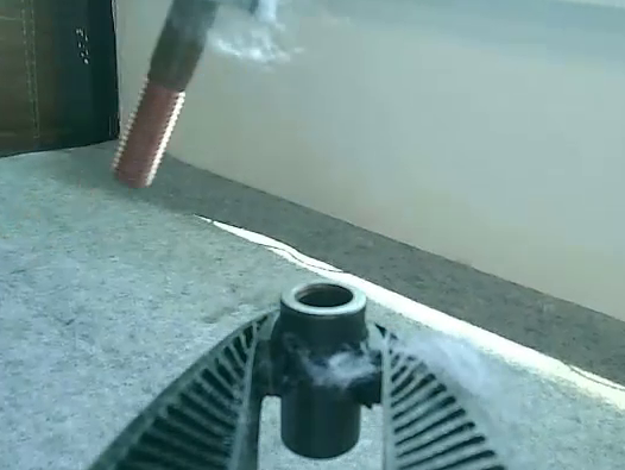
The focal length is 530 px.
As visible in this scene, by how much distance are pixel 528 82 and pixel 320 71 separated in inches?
8.48

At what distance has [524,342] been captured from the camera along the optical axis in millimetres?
398

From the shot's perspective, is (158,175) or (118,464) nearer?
(118,464)

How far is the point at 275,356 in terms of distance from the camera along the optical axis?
11.3cm

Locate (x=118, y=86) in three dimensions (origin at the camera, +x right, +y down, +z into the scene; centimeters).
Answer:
(-27.0, -20.7, 76.8)

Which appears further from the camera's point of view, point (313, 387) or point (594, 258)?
point (594, 258)

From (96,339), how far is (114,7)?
0.527 metres

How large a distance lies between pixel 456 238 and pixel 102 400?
0.337 metres

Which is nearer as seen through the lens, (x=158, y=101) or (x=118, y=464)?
(x=118, y=464)

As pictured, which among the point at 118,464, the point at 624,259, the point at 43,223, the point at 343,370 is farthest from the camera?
the point at 43,223

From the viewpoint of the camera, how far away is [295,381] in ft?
0.364

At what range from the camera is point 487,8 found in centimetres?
43.2

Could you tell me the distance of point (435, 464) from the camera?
0.082m

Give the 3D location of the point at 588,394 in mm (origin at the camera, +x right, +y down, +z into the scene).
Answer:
(184, 106, 348)

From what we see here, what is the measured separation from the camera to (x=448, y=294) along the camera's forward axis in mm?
454

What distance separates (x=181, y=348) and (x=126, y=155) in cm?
25.3

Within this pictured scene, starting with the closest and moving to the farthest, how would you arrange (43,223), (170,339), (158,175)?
(170,339)
(43,223)
(158,175)

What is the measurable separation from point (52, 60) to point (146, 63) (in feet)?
0.376

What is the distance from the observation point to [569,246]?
1.467ft

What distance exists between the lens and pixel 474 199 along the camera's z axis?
48.8 cm

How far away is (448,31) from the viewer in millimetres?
458

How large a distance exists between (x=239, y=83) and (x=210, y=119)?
7.1 centimetres

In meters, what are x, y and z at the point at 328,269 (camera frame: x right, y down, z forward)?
(0.014, 0.031, 0.478)
